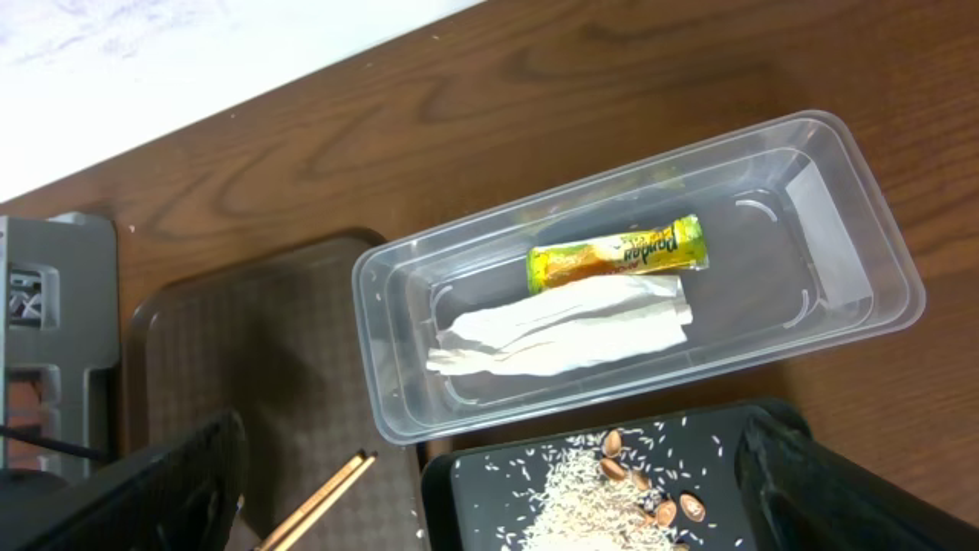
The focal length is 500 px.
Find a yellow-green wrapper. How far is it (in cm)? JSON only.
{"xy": [667, 247], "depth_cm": 36.4}
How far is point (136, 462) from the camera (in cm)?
7.0
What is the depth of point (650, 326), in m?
0.35
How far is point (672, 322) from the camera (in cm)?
34.6
